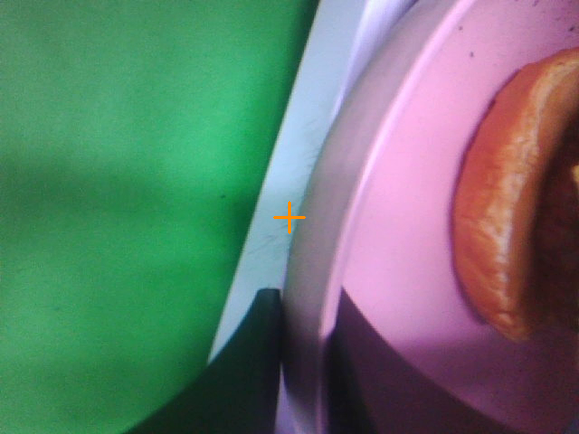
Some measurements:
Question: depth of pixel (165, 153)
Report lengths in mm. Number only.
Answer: 164

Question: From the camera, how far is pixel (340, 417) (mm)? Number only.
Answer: 88

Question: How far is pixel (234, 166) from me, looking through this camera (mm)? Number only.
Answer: 180

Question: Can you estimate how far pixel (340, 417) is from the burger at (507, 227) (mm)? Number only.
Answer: 83

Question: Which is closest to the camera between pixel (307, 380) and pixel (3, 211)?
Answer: pixel (307, 380)

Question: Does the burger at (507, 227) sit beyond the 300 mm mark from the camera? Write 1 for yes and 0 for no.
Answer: 0

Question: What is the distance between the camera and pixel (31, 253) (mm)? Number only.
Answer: 147

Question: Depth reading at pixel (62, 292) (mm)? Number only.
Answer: 154

